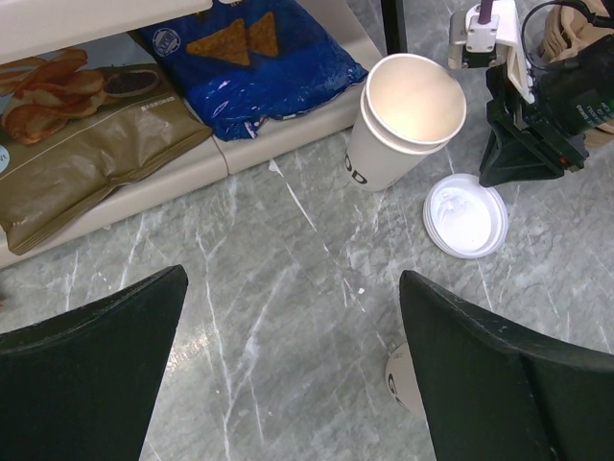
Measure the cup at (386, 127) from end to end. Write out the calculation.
True span ~ 13.2 cm
Edges: (345, 169), (444, 70)
Span in pixels = sqrt((444 - 345)**2 + (169 - 70)**2) = 140 px
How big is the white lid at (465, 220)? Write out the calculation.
True span ~ 9.2 cm
Edges: (465, 174), (465, 257)
Span in pixels = 257 - 174 = 83 px
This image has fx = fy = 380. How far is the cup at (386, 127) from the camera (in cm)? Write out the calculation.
Depth = focal length * true span / span in pixels = 380 * 13.2 / 140 = 35.8 cm
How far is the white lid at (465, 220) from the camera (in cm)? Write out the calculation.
Depth = focal length * true span / span in pixels = 380 * 9.2 / 83 = 42.1 cm
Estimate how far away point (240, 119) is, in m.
0.354
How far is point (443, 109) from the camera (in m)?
0.325
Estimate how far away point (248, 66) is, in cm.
36.5
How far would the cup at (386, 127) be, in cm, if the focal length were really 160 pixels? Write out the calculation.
Depth = focal length * true span / span in pixels = 160 * 13.2 / 140 = 15.1 cm
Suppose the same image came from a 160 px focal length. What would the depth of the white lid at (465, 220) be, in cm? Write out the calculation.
Depth = focal length * true span / span in pixels = 160 * 9.2 / 83 = 17.7 cm
